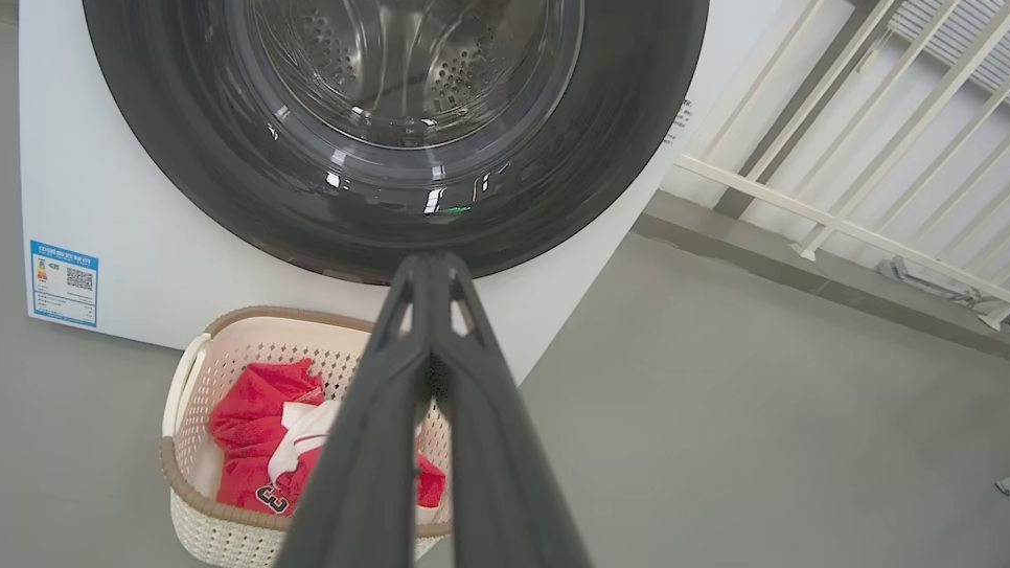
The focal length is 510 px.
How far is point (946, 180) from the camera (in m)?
1.752
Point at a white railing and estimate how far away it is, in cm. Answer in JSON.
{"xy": [835, 221], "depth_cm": 176.4}
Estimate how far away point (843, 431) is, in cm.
110.8
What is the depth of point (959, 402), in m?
1.511
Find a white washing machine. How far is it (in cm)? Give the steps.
Location: (385, 20)
Edges: (20, 96), (716, 96)
Apparent size = 716 - 20 = 696 px
Actual size ≈ 64.4 cm
Distance = focal length × actual size / apparent size = 510 × 64.4 / 696 = 47.2 cm
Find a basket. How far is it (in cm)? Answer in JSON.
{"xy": [231, 538], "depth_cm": 40.7}
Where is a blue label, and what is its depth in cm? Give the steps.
Location: (64, 271)
Edges: (31, 282), (97, 284)
Apparent size = √((97 - 31)² + (284 - 282)²) = 66 px
Actual size ≈ 7.5 cm
Distance = focal length × actual size / apparent size = 510 × 7.5 / 66 = 58.0 cm
